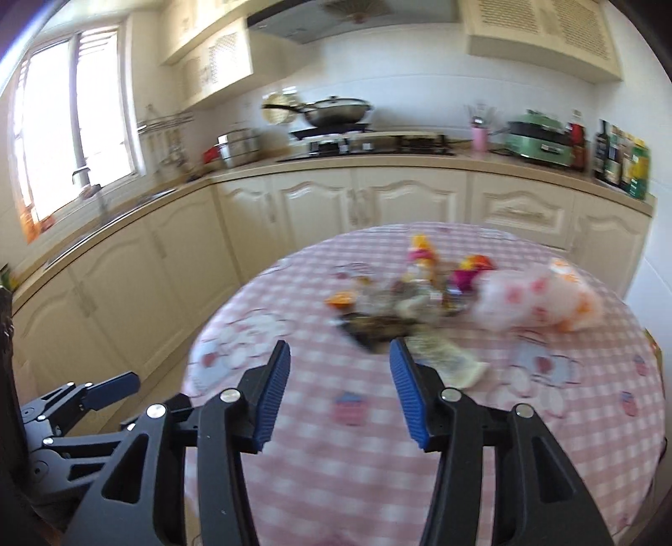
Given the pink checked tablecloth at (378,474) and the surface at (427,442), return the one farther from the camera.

The more distant is the pink checked tablecloth at (378,474).

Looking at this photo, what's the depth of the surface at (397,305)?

22.4 cm.

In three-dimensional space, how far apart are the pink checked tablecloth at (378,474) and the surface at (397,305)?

Just about 14.1 cm.

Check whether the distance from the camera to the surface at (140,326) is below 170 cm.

yes

